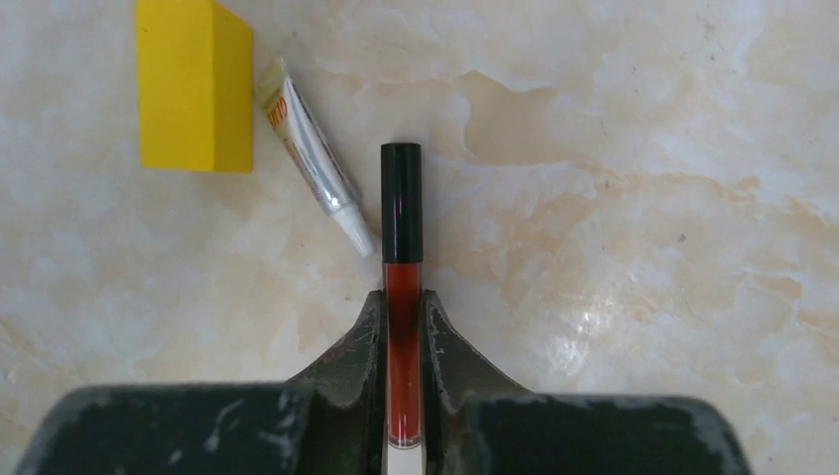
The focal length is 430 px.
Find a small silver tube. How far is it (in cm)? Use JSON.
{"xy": [315, 167], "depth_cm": 13.8}
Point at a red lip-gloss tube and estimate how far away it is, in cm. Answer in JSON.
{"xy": [401, 288], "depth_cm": 13.6}
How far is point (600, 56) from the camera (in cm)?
13.5
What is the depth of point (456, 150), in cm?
14.4
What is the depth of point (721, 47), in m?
0.131
